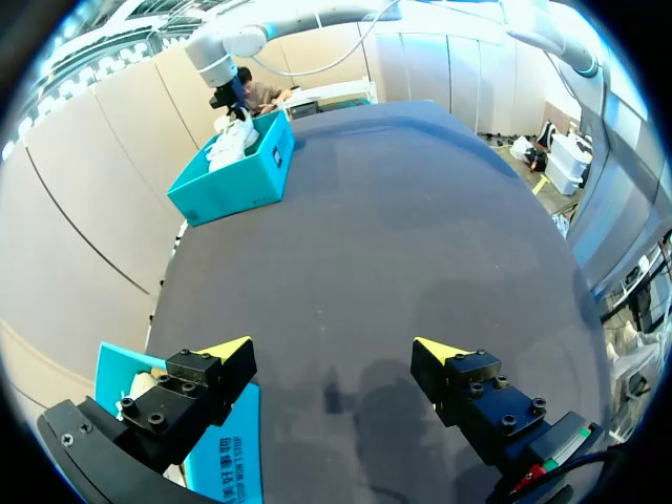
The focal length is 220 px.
Estimate depth: the spot at (x=395, y=240).
(a) 381 mm
(b) 194 mm
Answer:
a
Estimate the distance between the camera and the spot at (x=255, y=169).
(a) 1760 mm
(b) 880 mm
(c) 440 mm
(d) 3520 mm
Answer:
c
What distance separates the spot at (x=426, y=404) from the camera?
(a) 220 mm
(b) 324 mm
(c) 476 mm
Answer:
a
is the spot at (x=376, y=250) nearer to camera compared to the spot at (x=308, y=417)
(a) Yes
(b) No
Answer:
b
What is the distance between the camera and the spot at (x=242, y=296)?
(a) 577 mm
(b) 251 mm
(c) 381 mm
(d) 874 mm
Answer:
c
How far away does the spot at (x=255, y=333) sit from the point where this was shot?
(a) 332 mm
(b) 214 mm
Answer:
a
